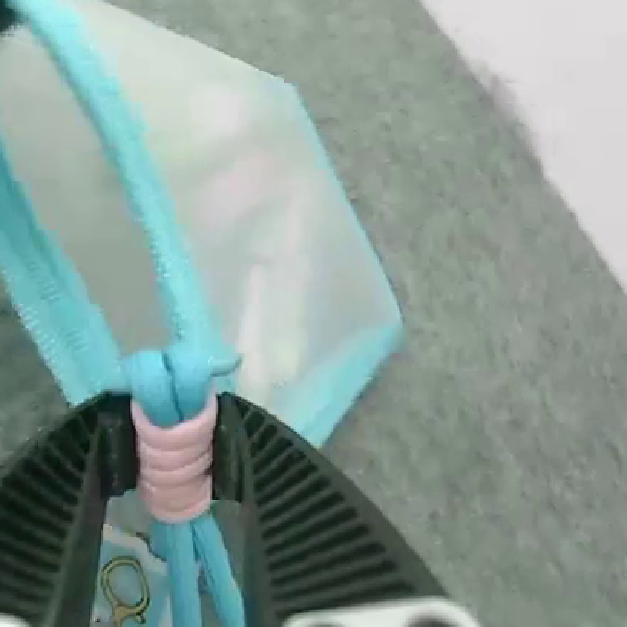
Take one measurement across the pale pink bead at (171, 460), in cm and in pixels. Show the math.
Real span ≈ 1.3 cm
Edges: (140, 463), (212, 458)
Span in the image = √((212 - 140)² + (463 - 458)²) = 72 px
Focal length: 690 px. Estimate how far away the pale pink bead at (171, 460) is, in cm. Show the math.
Distance = focal length × real span / span in the image = 690 × 1.3 / 72 = 12.5 cm
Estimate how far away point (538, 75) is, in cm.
42.0
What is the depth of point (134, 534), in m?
0.222
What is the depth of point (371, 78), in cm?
39.0
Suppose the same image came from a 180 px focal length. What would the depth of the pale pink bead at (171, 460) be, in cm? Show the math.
Distance = focal length × real span / span in the image = 180 × 1.3 / 72 = 3.2 cm
